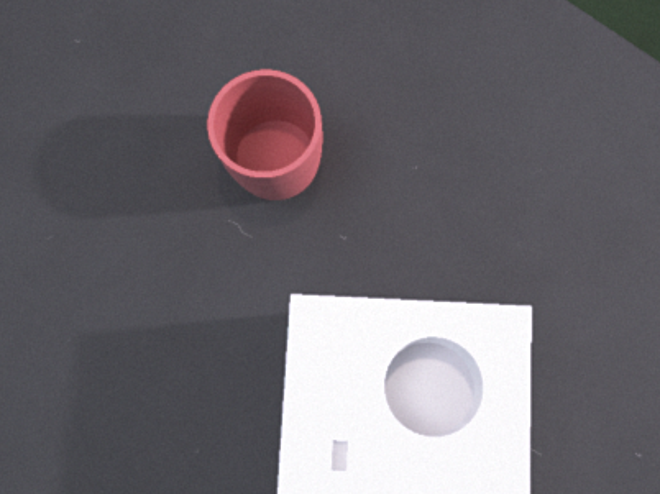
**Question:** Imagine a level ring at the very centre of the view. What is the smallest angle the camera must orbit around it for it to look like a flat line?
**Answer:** About 78 degrees

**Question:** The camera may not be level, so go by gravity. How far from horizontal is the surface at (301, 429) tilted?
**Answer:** About 0 degrees

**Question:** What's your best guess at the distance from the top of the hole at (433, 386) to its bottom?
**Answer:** About 2.6 cm

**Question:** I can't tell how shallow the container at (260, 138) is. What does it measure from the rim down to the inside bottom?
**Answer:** About 4.3 cm

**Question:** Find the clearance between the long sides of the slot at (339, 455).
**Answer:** About 0.6 cm

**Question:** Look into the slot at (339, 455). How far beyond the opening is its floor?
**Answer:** About 0.5 cm

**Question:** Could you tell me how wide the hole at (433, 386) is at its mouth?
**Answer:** About 3.6 cm

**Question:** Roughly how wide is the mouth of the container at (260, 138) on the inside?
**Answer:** About 4.0 cm

